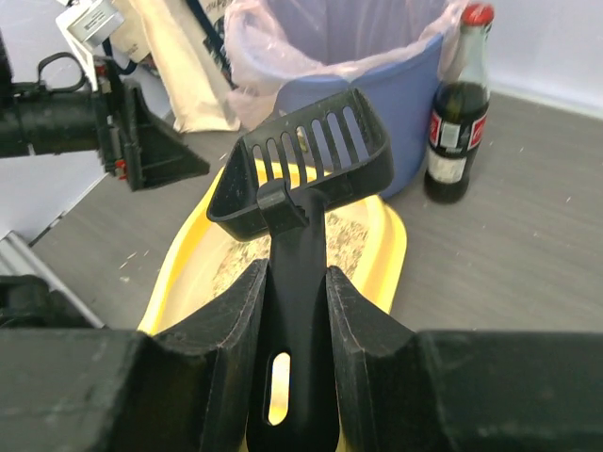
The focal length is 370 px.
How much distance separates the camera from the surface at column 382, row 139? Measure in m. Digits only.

0.182

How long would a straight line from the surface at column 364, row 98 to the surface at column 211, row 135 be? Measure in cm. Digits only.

58.3

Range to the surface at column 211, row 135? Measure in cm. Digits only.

74.9

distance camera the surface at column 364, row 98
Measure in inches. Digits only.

8.7

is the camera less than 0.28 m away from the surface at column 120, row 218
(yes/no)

No.

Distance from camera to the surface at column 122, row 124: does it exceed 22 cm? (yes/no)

Yes.

